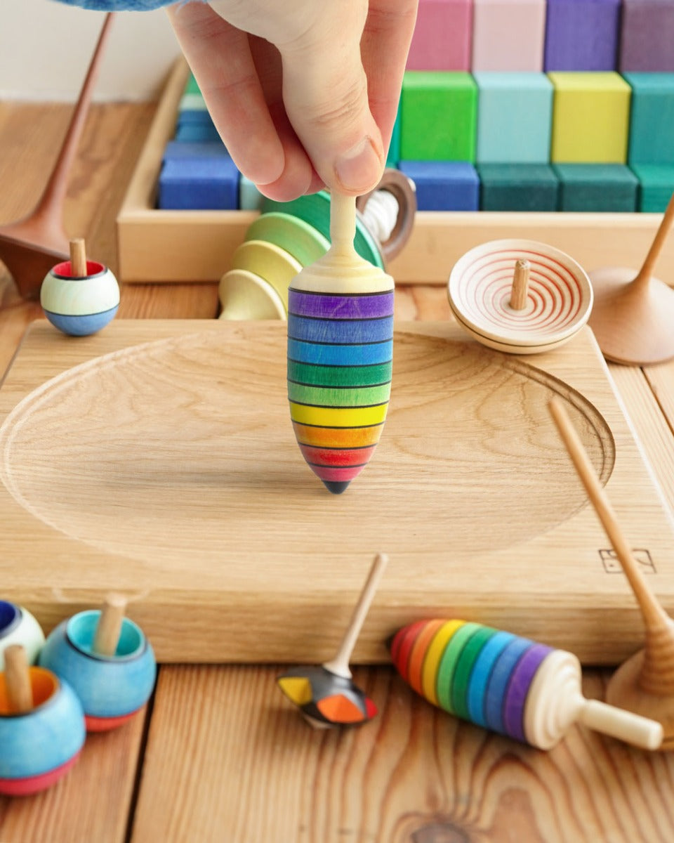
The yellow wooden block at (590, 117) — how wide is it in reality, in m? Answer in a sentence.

The true width of the yellow wooden block at (590, 117) is 0.040 meters.

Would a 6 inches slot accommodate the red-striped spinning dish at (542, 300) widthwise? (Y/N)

Y

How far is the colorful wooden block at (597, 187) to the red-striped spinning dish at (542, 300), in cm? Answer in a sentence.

The colorful wooden block at (597, 187) and the red-striped spinning dish at (542, 300) are 16.5 centimeters apart.

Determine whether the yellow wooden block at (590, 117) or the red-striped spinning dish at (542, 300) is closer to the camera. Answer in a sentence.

Checking the yellow wooden block at (590, 117) against the red-striped spinning dish at (542, 300), the one with less depth is the red-striped spinning dish.

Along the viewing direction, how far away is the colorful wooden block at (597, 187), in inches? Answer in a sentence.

The colorful wooden block at (597, 187) appears at a camera distance of 33.8 inches.

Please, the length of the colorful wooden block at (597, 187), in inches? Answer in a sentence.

In real life, the colorful wooden block at (597, 187) is about 1.6 inches long.

